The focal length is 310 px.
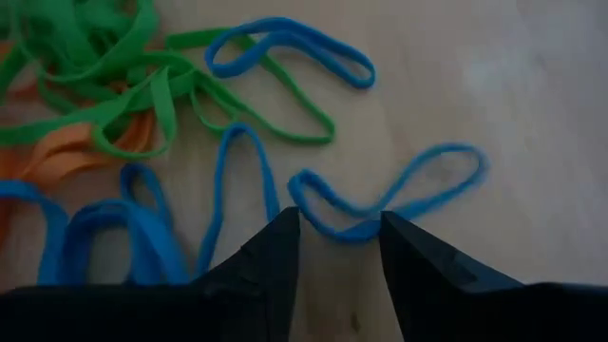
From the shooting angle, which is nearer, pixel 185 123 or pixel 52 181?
pixel 52 181

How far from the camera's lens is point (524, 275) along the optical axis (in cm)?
11.2

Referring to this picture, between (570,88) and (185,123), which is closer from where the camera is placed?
(185,123)

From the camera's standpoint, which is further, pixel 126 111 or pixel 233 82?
pixel 233 82

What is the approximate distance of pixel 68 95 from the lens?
0.350 feet

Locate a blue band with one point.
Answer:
(386, 199)

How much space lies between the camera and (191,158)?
114 mm

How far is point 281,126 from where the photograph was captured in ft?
0.400

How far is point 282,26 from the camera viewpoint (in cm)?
13.3

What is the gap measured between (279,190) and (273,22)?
74 millimetres

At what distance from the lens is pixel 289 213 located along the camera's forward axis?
0.335ft

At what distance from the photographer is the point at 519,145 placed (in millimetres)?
131

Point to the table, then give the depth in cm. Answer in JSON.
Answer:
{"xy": [494, 113], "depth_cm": 13.5}

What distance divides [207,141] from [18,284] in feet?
0.238

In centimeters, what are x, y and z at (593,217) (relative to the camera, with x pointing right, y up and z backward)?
(11.5, -1.8, -12.3)

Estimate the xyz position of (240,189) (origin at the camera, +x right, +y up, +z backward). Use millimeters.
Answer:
(-24, -6, -112)

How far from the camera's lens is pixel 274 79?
0.423 feet

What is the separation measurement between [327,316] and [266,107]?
0.263ft

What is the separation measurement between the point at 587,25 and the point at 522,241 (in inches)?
5.17
